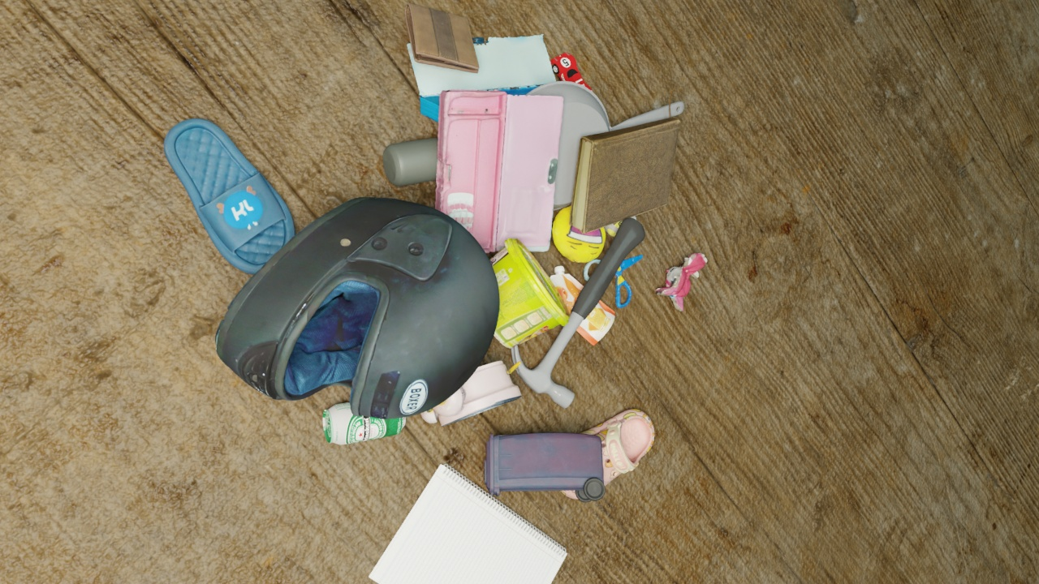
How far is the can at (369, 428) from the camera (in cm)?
97.9
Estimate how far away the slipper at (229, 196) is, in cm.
93.5
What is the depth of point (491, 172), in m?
1.035
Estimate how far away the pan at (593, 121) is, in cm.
114.8
